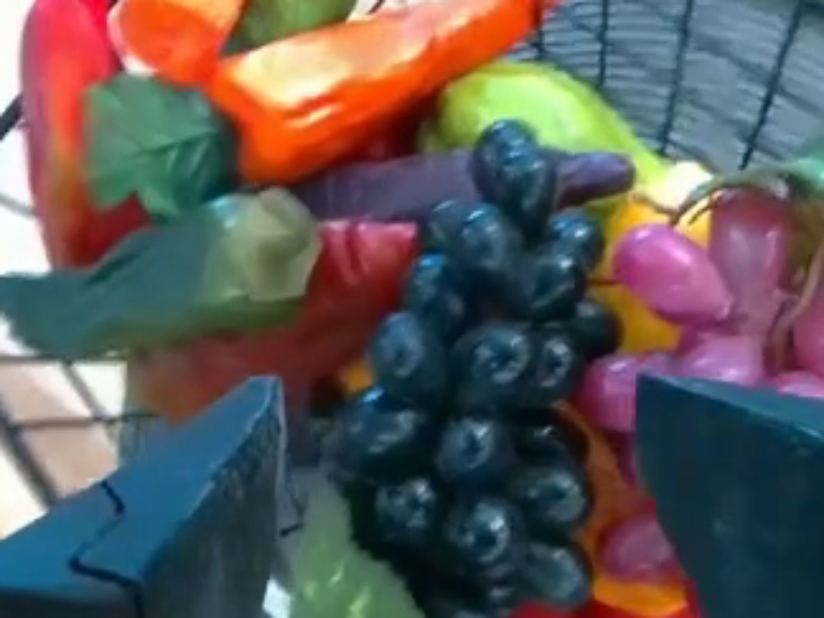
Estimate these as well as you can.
Input: Should a centred tool travel away from or towards the left side of the frame to grab the green leaf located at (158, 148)?
Output: towards
Input: Which side of the green leaf would you tap to send it away from the middle of the picture, right or left?
Output: right
